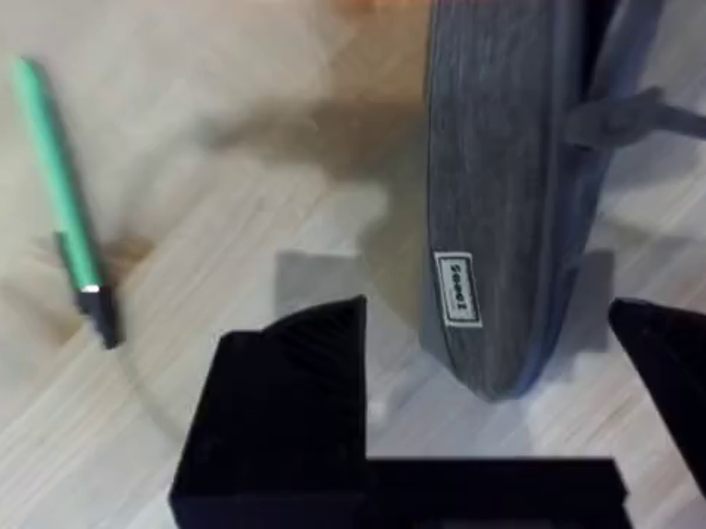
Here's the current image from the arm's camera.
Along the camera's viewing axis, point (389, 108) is 275mm out.
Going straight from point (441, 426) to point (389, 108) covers 177mm.
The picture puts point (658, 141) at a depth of 283mm.
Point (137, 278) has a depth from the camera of 283mm.
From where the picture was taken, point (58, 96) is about 268mm away.
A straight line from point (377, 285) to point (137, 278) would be 126mm long.
